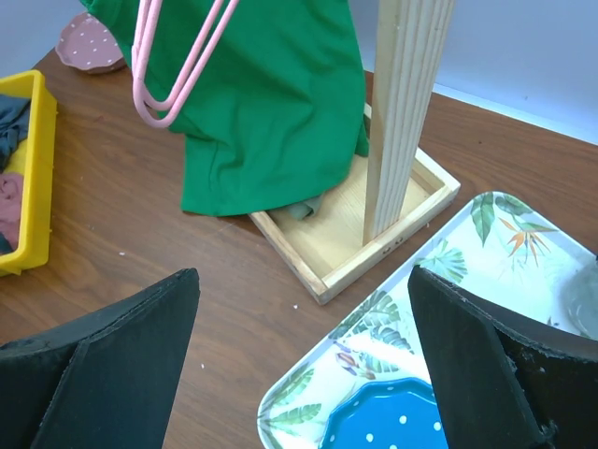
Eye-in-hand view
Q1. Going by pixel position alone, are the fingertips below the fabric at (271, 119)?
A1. Yes.

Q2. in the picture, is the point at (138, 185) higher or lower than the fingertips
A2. The point at (138, 185) is higher in the picture.

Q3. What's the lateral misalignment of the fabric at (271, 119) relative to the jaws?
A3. About 46mm left, I think.

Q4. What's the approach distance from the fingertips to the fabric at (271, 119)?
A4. Roughly 347mm ahead of the tips.

